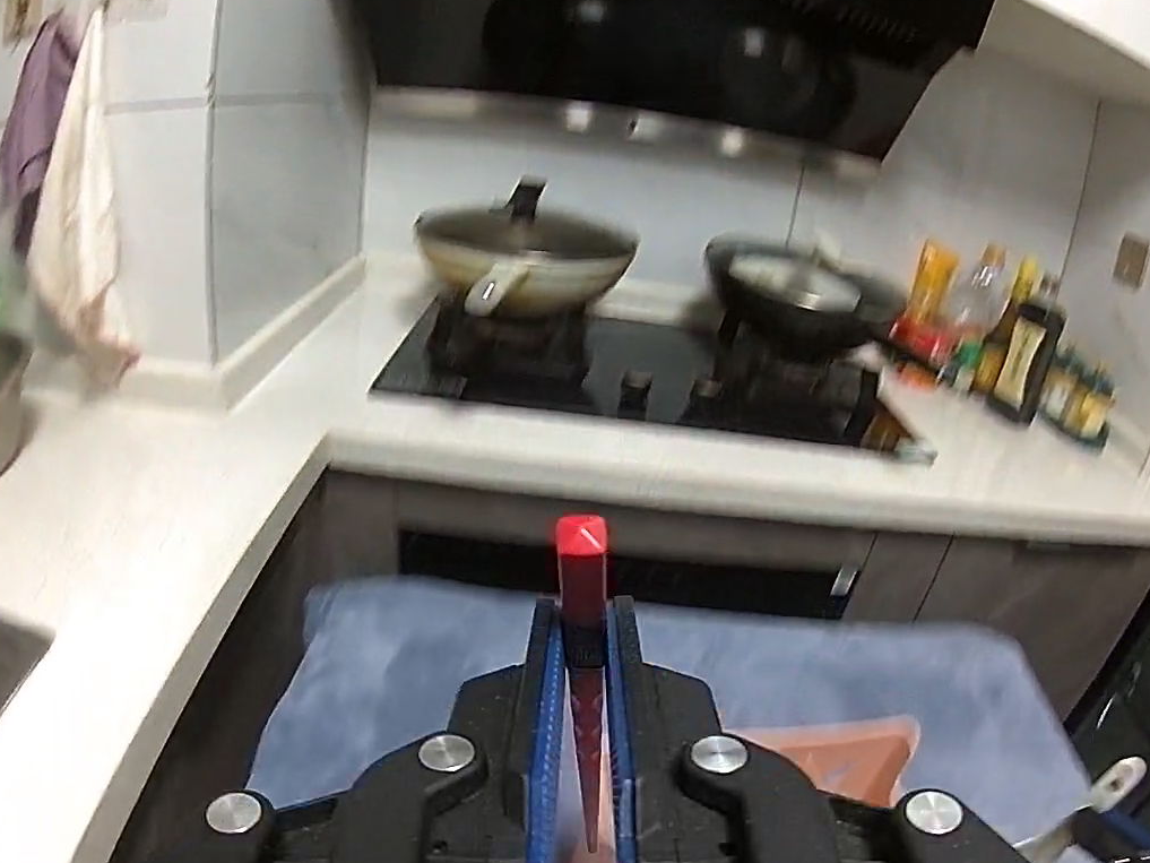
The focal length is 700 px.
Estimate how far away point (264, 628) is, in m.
0.655
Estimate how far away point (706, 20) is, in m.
0.903
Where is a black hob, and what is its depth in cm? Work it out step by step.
Location: (578, 363)
Edges: (407, 336), (880, 398)
Span in pixels = sqrt((880 - 407)^2 + (398 - 336)^2) = 477 px
True span ≈ 71.3 cm
Depth = focal length * true span / span in pixels = 700 * 71.3 / 477 = 104.6 cm
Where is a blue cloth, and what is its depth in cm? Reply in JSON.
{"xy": [389, 654], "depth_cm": 53.9}
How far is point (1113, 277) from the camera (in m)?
1.067
